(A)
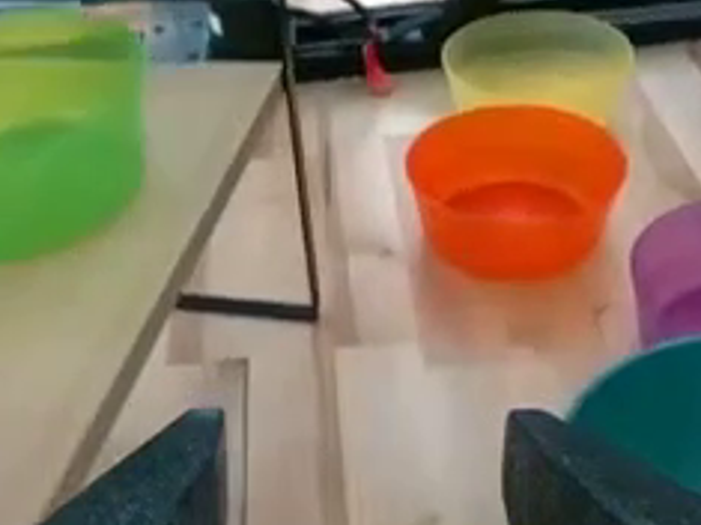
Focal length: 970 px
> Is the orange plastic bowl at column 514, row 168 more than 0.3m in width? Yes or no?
No.
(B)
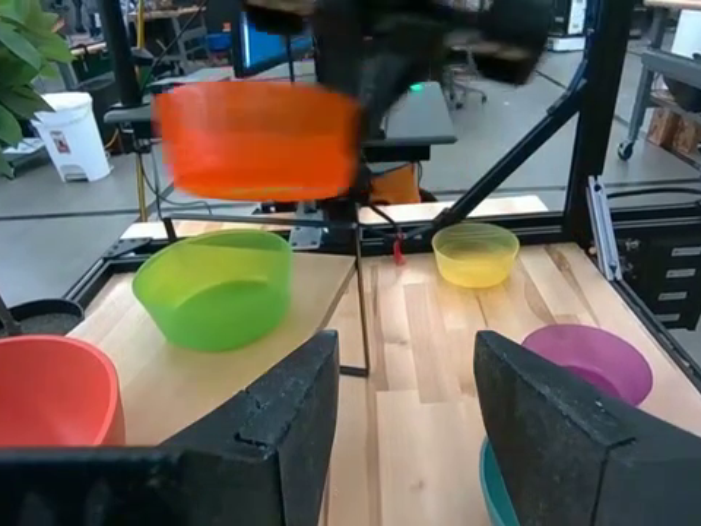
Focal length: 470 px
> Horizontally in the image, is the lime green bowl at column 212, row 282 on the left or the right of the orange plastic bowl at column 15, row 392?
right
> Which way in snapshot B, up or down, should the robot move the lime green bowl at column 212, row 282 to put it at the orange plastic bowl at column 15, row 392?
down
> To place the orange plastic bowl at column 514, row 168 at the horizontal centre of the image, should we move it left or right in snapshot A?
left
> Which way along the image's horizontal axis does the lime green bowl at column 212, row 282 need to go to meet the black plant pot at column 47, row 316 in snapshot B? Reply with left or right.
left
